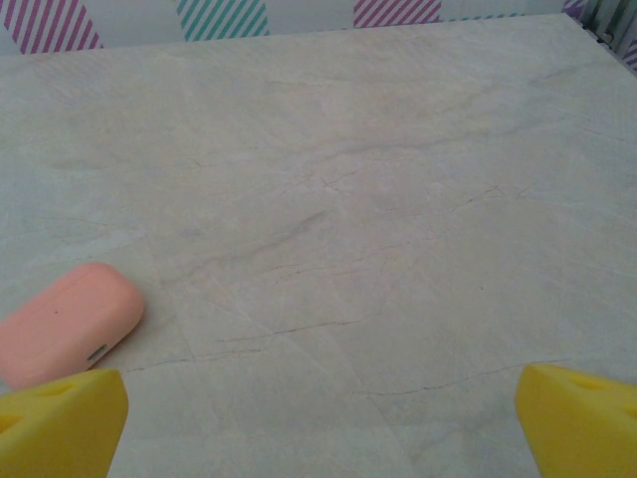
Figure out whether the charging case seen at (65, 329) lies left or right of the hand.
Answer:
left
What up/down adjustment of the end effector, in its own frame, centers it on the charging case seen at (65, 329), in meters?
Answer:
down by 0.033 meters
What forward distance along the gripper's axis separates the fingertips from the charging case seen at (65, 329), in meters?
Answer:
0.061 meters
